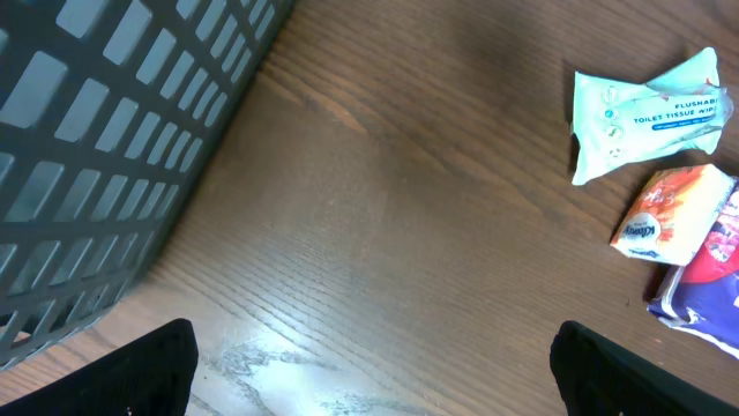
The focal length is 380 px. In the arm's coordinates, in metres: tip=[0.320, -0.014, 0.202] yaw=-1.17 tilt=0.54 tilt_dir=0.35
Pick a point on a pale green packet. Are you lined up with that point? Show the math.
Pale green packet: pixel (655, 119)
Spot straight below the gripper: (361, 272)
Gap right in the image ≈ 0.215 m
Gap up in the image ≈ 0.118 m
Image right, in the arm's axes = (cos(yaw), sin(yaw)) = (cos(-1.17), sin(-1.17)) = (0.390, -0.921)
Image up, in the arm's axes = (-sin(yaw), cos(yaw)) = (0.921, 0.390)
Move = gap right × image right + gap up × image up = 0.215 × (0.390, -0.921) + 0.118 × (0.921, 0.390) = (0.193, -0.152) m
Target = tip + move = (0.320, -0.014) + (0.193, -0.152) = (0.513, -0.166) m
Distance to move = √(0.193² + (-0.152)²) = 0.246 m
Lined up (within 0.02 m)? 0.246 ≥ 0.02, so no
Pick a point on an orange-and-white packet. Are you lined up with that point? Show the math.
Orange-and-white packet: pixel (673, 213)
Spot straight below the gripper: (361, 272)
Gap right in the image ≈ 0.223 m
Gap up in the image ≈ 0.049 m
Image right, in the arm's axes = (cos(yaw), sin(yaw)) = (cos(-1.17), sin(-1.17)) = (0.390, -0.921)
Image up, in the arm's axes = (-sin(yaw), cos(yaw)) = (0.921, 0.390)
Move = gap right × image right + gap up × image up = 0.223 × (0.390, -0.921) + 0.049 × (0.921, 0.390) = (0.132, -0.186) m
Target = tip + move = (0.320, -0.014) + (0.132, -0.186) = (0.452, -0.200) m
Distance to move = √(0.132² + (-0.186)²) = 0.228 m
Lined up (within 0.02 m)? 0.228 ≥ 0.02, so no
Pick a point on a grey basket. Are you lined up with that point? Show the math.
Grey basket: pixel (127, 71)
Spot straight below the gripper: (361, 272)
Gap right in the image ≈ -0.105 m
Gap up in the image ≈ 0.098 m
Image right, in the arm's axes = (cos(yaw), sin(yaw)) = (cos(-1.17), sin(-1.17)) = (0.390, -0.921)
Image up, in the arm's axes = (-sin(yaw), cos(yaw)) = (0.921, 0.390)
Move = gap right × image right + gap up × image up = -0.105 × (0.390, -0.921) + 0.098 × (0.921, 0.390) = (0.049, 0.135) m
Target = tip + move = (0.320, -0.014) + (0.049, 0.135) = (0.369, 0.121) m
Distance to move = √(0.049² + 0.135²) = 0.144 m
Lined up (within 0.02 m)? 0.144 ≥ 0.02, so no
